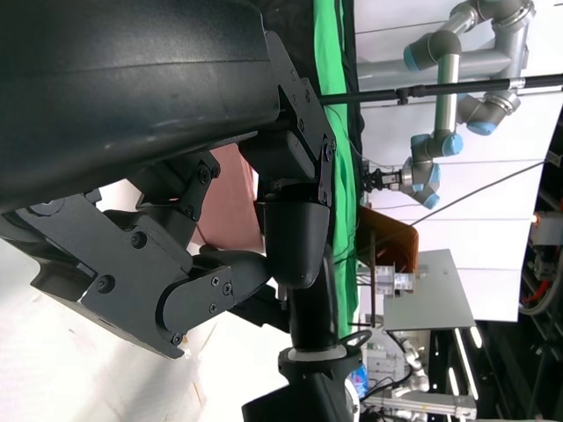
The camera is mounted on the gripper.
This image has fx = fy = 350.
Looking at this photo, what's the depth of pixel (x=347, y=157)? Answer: The camera is separated from pixel (x=347, y=157) by 103.5 cm.
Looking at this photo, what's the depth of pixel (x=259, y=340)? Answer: The camera is separated from pixel (x=259, y=340) by 57.8 cm.
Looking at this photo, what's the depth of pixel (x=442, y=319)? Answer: The camera is separated from pixel (x=442, y=319) by 147.5 cm.
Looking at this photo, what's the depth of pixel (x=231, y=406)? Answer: The camera is separated from pixel (x=231, y=406) by 45.8 cm.
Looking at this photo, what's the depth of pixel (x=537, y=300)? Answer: The camera is separated from pixel (x=537, y=300) by 403.1 cm.
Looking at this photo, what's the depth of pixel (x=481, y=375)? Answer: The camera is separated from pixel (x=481, y=375) by 461.5 cm.
